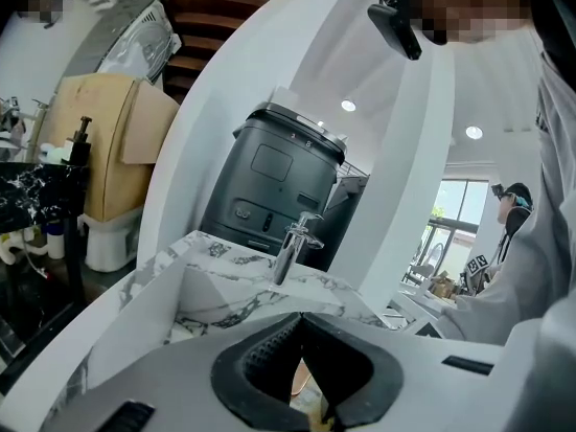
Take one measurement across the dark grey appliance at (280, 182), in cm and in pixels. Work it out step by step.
Real size ~ 54.6 cm
Edges: (224, 162), (328, 200)
Size in the image = sqrt((328 - 224)**2 + (200 - 162)**2) = 111 px
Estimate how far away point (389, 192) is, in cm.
57.1
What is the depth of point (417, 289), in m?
0.909
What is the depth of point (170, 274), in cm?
19.9
